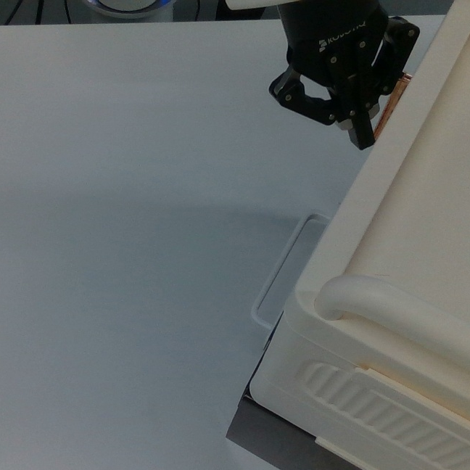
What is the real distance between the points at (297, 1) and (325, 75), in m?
0.075
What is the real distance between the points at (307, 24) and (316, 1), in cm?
1.9
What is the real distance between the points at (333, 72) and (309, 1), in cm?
6.9
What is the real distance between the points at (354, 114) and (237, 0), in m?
0.171
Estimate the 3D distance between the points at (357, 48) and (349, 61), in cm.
1.6
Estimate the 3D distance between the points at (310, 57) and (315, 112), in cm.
4.9
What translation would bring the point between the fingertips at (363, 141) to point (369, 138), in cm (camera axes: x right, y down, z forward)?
0.2, -0.1, -1.1
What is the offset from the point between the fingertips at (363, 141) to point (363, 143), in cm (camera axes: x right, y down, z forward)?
-0.4, 0.4, -1.2
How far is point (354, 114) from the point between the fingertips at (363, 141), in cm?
4.2
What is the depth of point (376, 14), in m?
0.509
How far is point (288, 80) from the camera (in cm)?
53.1
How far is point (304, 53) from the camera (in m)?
0.514
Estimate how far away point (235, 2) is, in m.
0.442
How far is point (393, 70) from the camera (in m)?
0.542
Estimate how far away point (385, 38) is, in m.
0.533
